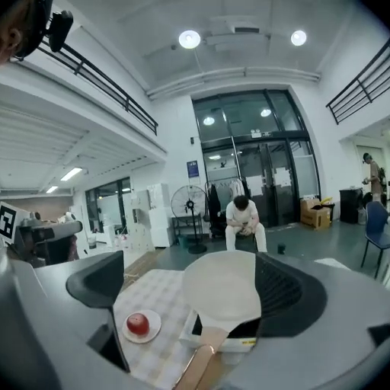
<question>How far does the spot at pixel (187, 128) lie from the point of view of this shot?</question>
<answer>329.0cm</answer>
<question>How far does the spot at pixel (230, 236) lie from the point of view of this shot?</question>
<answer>196.3cm</answer>
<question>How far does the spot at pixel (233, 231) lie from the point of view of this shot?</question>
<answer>198.1cm</answer>
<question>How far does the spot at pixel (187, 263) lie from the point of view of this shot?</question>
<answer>207.9cm</answer>
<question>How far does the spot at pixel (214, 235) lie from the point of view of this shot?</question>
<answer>312.4cm</answer>
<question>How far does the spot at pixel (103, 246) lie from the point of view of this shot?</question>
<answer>395.2cm</answer>
